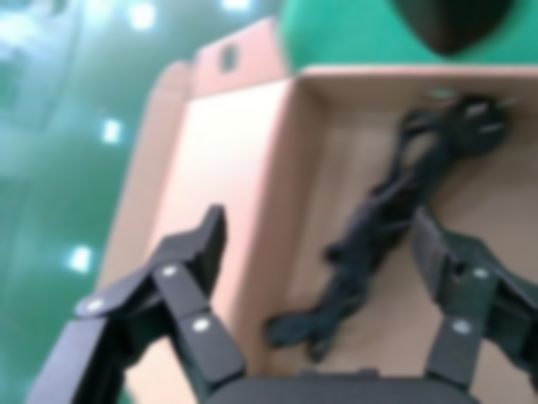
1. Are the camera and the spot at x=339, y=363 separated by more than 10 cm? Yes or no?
yes
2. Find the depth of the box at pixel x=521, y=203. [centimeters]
20.7
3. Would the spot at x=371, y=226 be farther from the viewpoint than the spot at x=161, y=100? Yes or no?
no
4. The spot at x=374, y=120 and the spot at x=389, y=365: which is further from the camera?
spot at x=374, y=120
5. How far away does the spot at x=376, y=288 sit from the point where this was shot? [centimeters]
24.5
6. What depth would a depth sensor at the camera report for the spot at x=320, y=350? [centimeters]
24.1
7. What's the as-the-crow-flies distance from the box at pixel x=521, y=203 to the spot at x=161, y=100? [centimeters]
31.7
